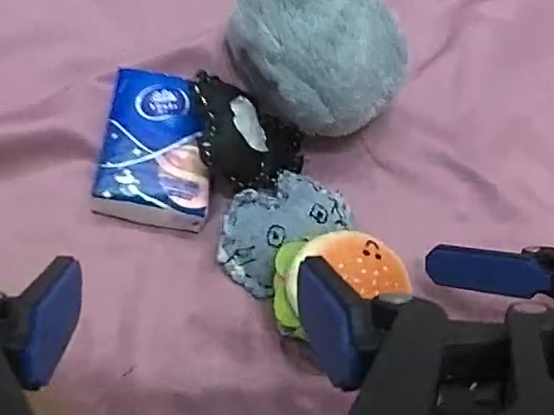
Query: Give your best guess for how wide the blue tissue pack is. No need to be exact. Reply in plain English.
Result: I'd put it at 0.05 m.
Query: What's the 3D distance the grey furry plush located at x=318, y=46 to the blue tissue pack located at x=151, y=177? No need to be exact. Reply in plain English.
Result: Close to 0.09 m.
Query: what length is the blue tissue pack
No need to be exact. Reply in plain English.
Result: around 0.07 m
